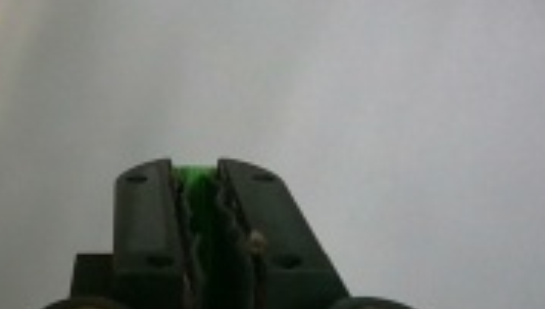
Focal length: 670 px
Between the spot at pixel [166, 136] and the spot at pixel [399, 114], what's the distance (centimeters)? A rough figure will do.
9 cm.
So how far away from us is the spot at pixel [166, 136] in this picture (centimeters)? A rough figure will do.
25 cm.
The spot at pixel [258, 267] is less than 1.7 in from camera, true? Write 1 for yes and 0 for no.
0
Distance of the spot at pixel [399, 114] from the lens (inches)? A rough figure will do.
10 in.
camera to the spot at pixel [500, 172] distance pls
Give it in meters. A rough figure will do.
0.26 m.
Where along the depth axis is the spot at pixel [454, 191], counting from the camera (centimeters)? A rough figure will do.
26 cm.
